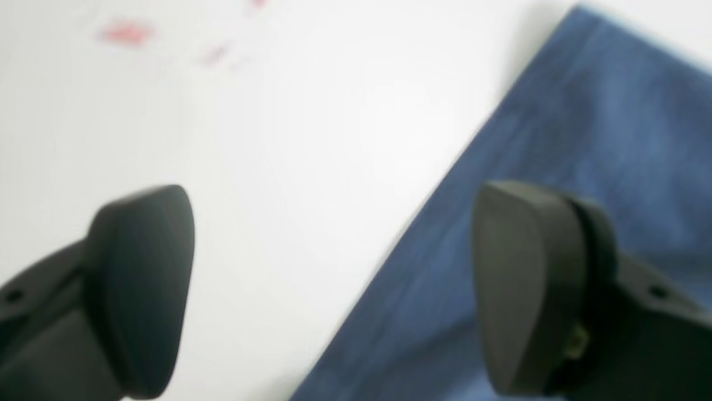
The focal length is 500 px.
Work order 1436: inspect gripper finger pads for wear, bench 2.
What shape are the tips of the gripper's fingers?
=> They are thick and blocky with rounded corners.
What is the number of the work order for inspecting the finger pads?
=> The work order number is 1436.
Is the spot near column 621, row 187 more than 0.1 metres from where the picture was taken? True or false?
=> True.
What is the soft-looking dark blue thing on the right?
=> A piece of fabric
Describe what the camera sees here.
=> Two dark gripper fingers reach in from the lower left and lower right over a blurry white surface with a few reddish marks near the top left. Dark blue material with a straight slanting edge covers much of the right side.
